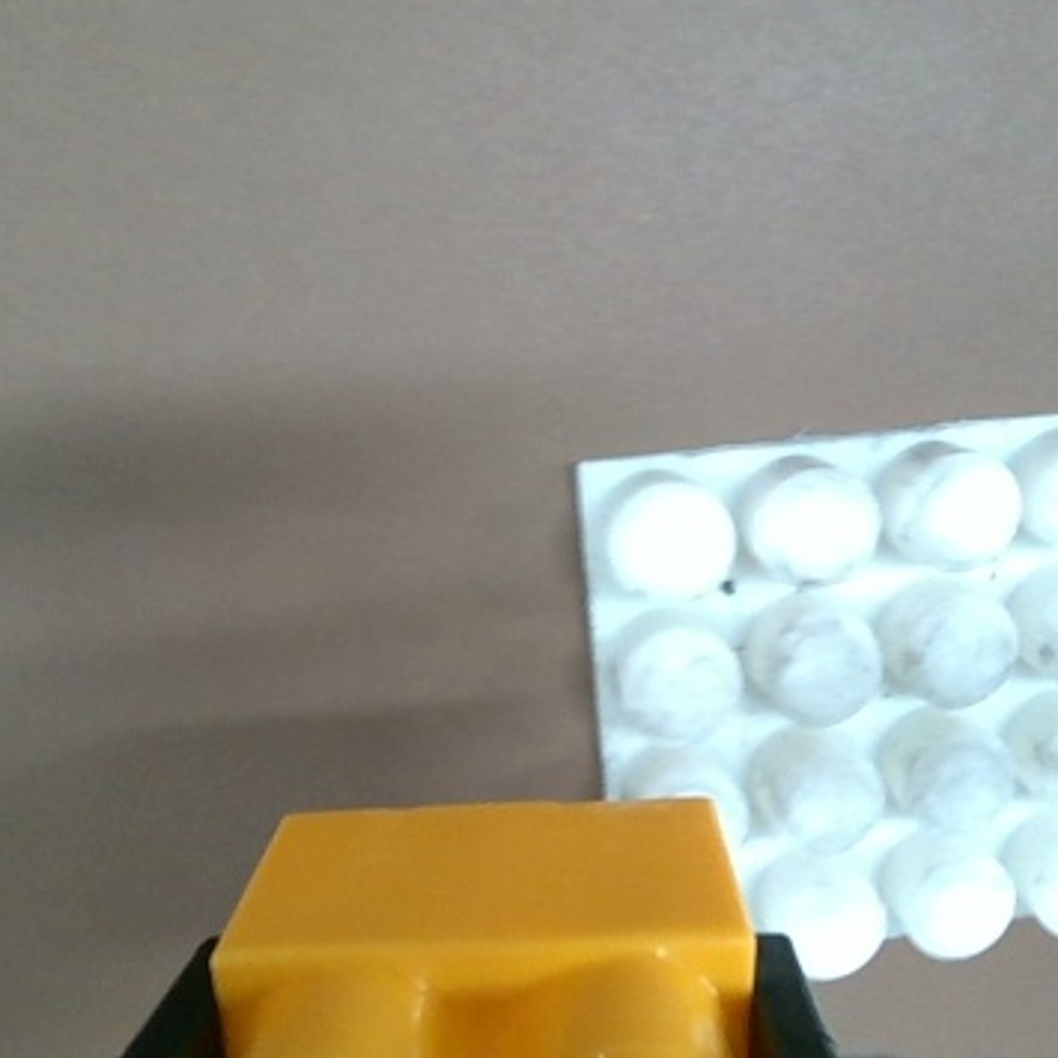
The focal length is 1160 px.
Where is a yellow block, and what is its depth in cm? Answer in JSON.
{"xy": [514, 982], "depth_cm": 13.5}
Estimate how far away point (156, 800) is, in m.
0.263
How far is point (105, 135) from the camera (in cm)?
22.7
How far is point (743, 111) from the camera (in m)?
0.240
